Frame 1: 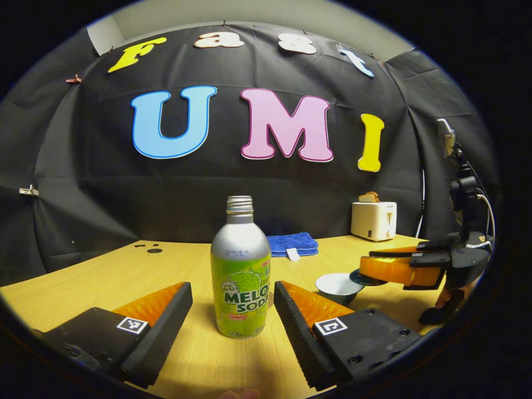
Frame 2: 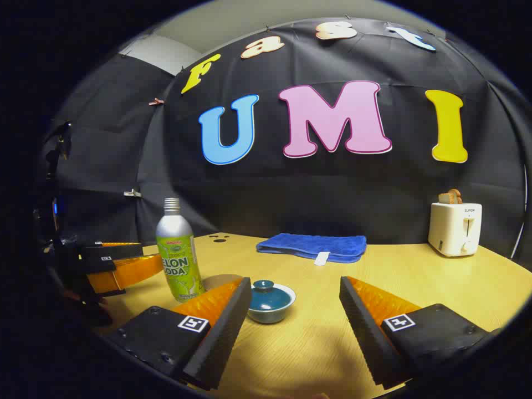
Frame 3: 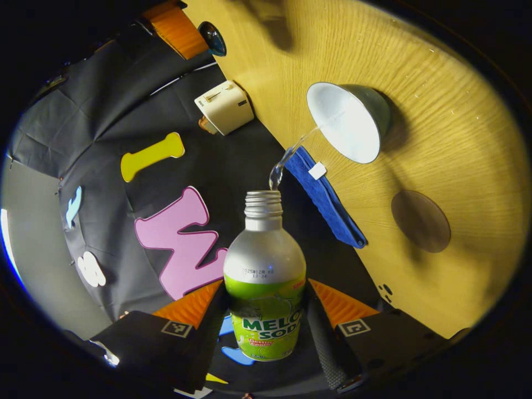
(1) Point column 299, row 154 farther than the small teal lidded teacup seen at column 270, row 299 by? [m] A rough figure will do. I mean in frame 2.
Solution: 0.41 m.
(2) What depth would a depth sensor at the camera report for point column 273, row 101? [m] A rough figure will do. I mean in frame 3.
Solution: 0.30 m.
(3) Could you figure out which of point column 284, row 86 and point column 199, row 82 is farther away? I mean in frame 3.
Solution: Point column 199, row 82.
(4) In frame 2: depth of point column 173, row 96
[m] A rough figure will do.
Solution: 0.99 m.
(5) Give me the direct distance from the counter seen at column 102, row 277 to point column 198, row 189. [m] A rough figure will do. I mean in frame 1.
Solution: 0.39 m.
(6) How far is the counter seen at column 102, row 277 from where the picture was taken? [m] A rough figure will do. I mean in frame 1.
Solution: 0.22 m.
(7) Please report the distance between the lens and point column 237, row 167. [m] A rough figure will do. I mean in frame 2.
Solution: 0.76 m.
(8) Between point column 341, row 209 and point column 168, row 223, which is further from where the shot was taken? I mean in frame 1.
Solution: Point column 341, row 209.
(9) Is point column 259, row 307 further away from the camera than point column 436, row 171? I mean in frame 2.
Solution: No.
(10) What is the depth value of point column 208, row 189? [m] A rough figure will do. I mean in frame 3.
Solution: 0.49 m.
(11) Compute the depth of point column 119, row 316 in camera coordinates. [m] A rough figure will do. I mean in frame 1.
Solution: 0.05 m.
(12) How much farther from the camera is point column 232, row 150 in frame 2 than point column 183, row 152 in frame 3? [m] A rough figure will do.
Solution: 0.23 m.
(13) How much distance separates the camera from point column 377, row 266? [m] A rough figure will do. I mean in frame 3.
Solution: 0.34 m.
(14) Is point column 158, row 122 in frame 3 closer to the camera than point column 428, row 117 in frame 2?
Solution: No.
